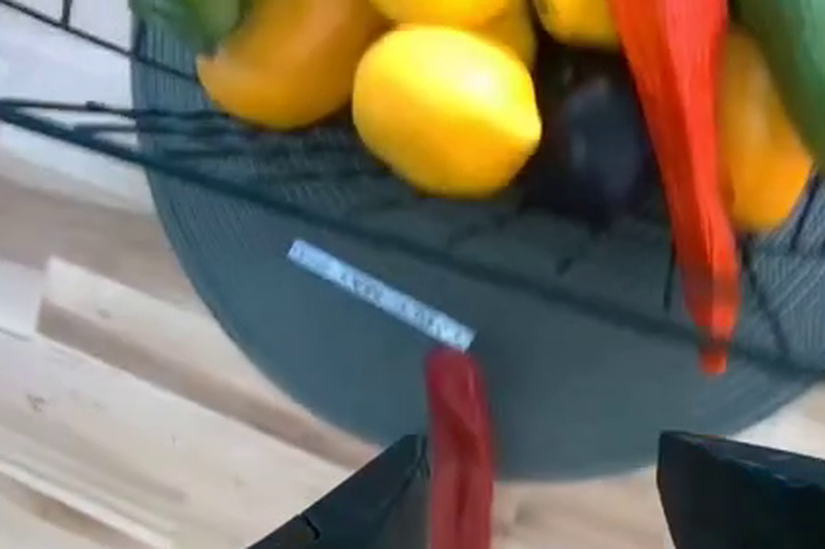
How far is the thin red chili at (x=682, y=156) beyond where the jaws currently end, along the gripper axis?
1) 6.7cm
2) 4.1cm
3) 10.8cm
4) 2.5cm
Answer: 3
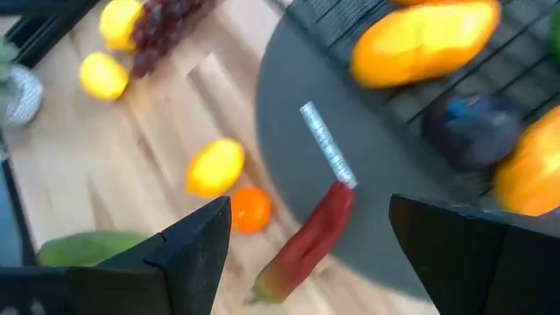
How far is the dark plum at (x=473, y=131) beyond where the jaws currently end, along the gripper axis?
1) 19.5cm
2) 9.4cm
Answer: 2
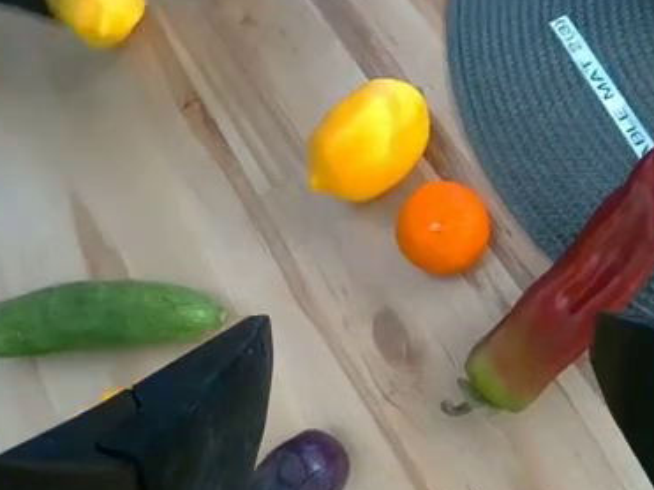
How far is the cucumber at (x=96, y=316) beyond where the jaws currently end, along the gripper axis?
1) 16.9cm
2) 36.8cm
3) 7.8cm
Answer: 1
